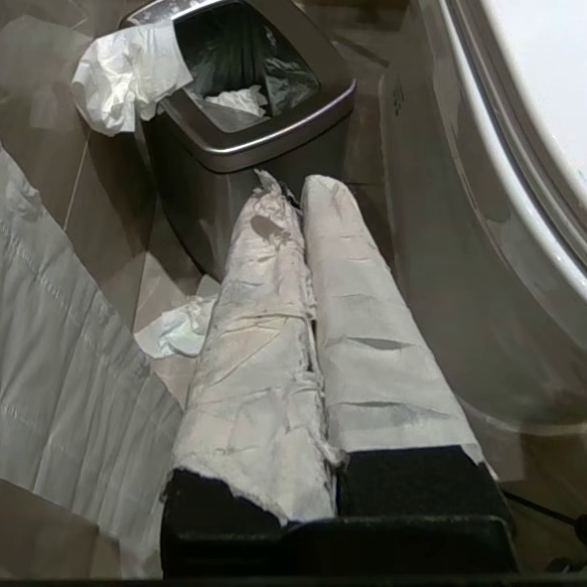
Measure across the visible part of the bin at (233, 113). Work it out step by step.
Real span ≈ 22.1 cm
Edge pixels: (147, 161), (339, 55)
Span in pixels = √((339 − 147)² + (161 − 55)²) = 219 px
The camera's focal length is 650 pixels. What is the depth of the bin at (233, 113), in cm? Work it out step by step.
Depth = focal length × real span / span in pixels = 650 × 22.1 / 219 = 65.6 cm
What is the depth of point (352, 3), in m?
1.08
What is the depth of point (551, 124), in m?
0.37
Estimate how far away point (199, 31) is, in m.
0.70
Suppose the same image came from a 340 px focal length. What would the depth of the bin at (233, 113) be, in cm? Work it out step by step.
Depth = focal length × real span / span in pixels = 340 × 22.1 / 219 = 34.3 cm
